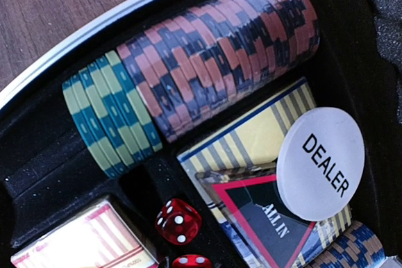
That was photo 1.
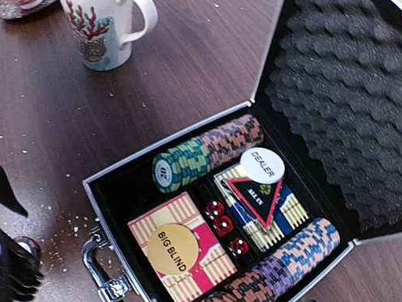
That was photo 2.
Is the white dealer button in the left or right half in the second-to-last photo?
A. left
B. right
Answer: B. right
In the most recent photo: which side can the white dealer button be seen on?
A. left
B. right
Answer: B. right
